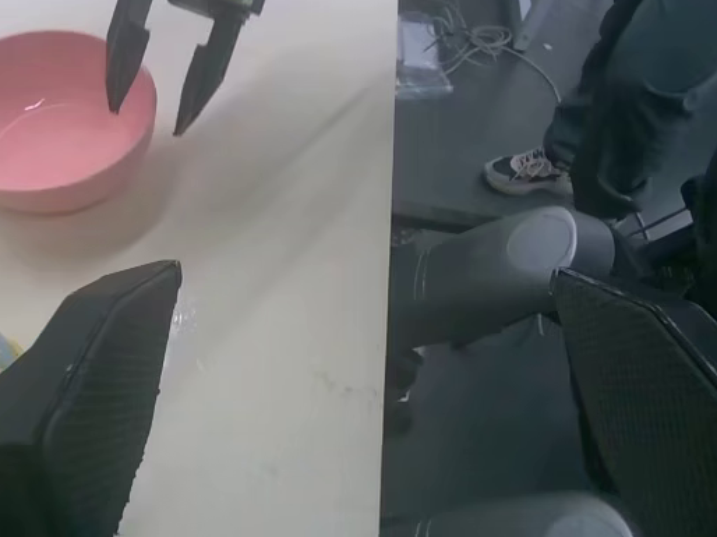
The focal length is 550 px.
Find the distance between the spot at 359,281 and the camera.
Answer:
Approx. 0.344 m.
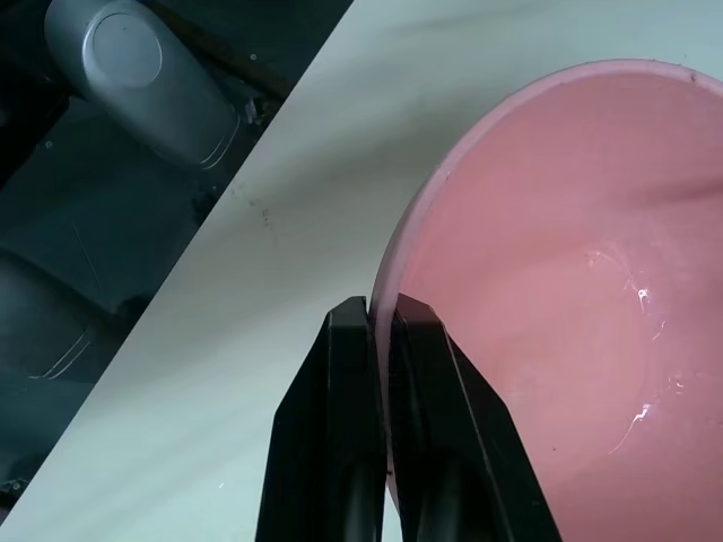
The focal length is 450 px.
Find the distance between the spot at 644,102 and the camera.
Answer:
Approx. 0.102 m.
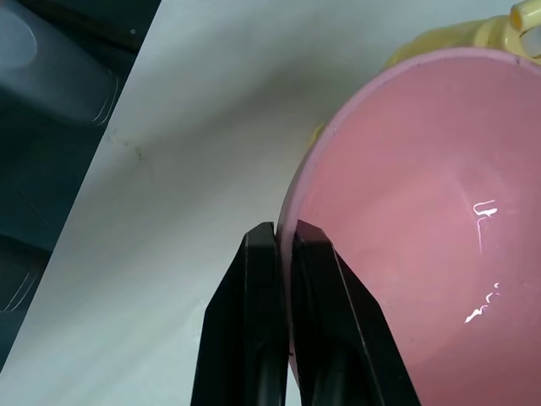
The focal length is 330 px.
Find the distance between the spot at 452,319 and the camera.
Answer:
Approx. 0.148 m.
